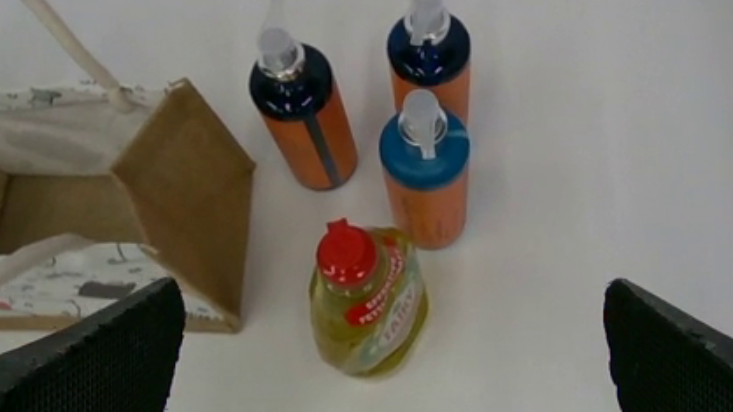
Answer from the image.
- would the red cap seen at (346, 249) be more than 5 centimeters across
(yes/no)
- no
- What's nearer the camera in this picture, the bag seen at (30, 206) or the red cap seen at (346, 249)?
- the red cap
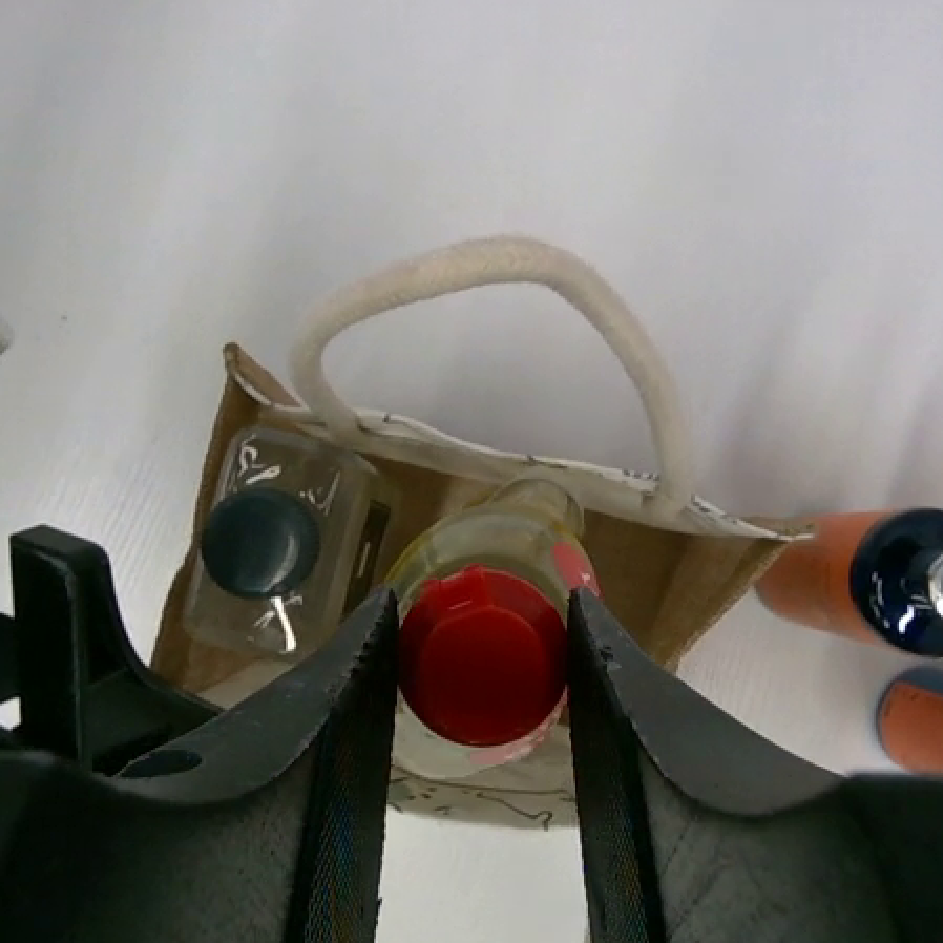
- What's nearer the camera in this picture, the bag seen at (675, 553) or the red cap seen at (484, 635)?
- the red cap
